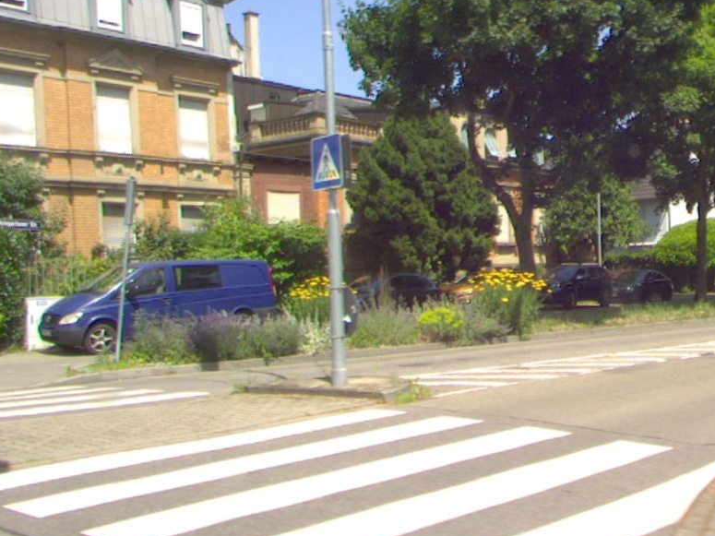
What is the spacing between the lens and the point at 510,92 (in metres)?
20.8

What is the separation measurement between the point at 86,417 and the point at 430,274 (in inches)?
837

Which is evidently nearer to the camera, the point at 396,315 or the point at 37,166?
the point at 396,315

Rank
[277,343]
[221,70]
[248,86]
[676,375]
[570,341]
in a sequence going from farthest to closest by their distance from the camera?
1. [248,86]
2. [221,70]
3. [570,341]
4. [277,343]
5. [676,375]

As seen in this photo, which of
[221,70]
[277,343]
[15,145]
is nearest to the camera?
[277,343]

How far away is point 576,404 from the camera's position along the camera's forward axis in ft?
30.3

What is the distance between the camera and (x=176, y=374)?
1548 centimetres

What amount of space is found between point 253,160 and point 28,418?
21.1 meters

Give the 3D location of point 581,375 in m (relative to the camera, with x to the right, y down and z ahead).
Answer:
(2.95, 1.38, 11.74)

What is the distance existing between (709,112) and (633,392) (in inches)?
656

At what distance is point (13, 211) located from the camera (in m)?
24.0

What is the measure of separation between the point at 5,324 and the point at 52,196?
5.52m

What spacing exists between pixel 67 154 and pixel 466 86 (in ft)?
37.0

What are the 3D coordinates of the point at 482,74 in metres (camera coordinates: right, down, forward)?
(2.64, -3.97, 19.16)

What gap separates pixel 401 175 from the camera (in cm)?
3125

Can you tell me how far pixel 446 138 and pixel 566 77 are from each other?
11.4 meters

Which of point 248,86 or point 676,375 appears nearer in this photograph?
point 676,375

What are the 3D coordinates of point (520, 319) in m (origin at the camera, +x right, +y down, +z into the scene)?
(3.40, 1.03, 18.69)

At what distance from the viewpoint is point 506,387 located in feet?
35.0

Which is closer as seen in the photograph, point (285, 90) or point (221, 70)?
point (221, 70)

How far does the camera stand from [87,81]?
27146 mm

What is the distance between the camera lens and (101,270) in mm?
23513

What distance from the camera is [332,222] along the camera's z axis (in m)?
32.9
